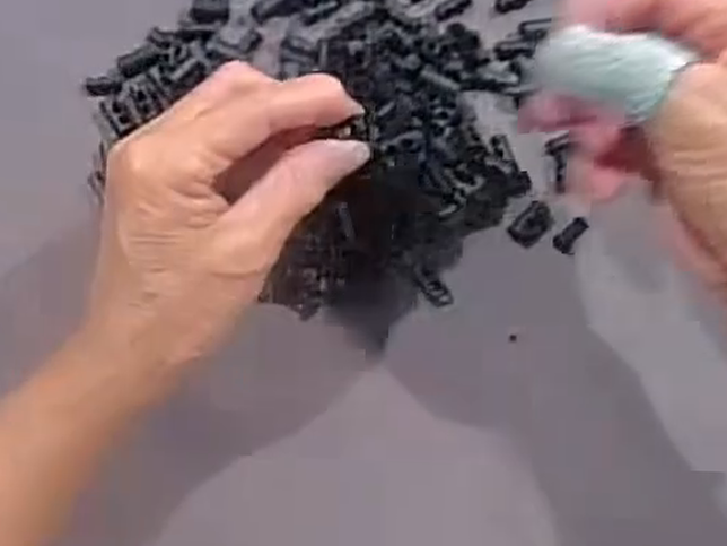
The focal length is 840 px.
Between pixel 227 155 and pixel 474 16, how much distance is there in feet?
0.57

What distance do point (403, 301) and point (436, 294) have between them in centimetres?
1.4

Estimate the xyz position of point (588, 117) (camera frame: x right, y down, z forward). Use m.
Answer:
(0.074, -0.052, 0.325)

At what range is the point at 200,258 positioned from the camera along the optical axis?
0.915ft

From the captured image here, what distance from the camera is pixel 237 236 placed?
28.5 centimetres

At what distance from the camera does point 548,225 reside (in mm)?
397

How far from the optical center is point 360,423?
355 mm

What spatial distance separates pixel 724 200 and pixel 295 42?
0.621 ft

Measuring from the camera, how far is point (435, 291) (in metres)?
0.38

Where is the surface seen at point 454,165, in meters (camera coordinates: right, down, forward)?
(0.035, -0.045, 0.389)

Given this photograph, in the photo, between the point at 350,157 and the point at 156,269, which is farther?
the point at 350,157

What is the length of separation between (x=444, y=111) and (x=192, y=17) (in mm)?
120

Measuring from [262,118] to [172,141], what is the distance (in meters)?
0.03

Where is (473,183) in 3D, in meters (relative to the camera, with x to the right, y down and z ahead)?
(0.044, -0.037, 0.391)

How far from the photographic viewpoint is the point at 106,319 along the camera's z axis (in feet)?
0.92

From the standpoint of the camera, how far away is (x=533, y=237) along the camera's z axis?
1.298ft

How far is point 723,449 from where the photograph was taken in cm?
37.8

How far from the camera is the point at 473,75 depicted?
40.1cm

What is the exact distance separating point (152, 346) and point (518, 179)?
0.19m
